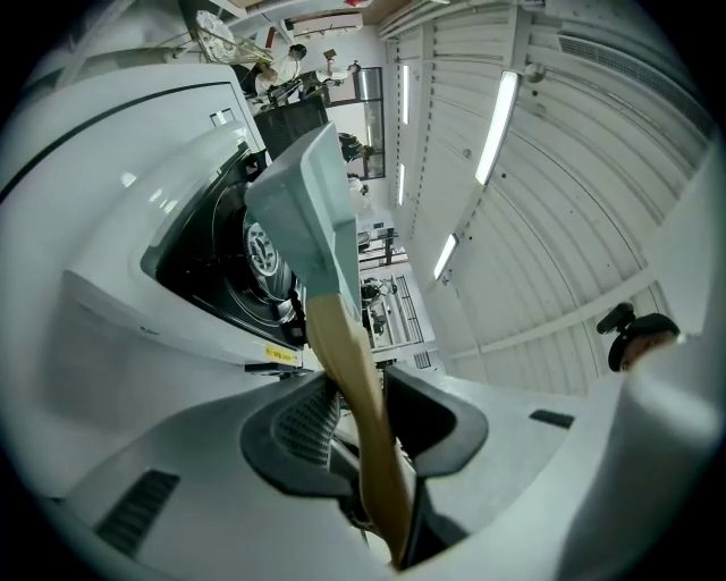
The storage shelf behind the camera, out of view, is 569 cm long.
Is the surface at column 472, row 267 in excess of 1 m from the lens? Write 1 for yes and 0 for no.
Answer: 1
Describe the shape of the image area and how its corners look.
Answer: Round fisheye view with black corners
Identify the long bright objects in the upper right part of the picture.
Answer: They are tube-style light fixtures mounted on the white ceiling.
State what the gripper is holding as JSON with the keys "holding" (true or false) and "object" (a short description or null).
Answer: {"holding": true, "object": "tool with a wooden handle and a pale blue-green scoop-like head"}
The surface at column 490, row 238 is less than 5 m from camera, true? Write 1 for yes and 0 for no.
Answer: 1
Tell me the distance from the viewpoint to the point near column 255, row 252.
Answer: 0.20 m
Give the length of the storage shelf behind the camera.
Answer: 569 cm
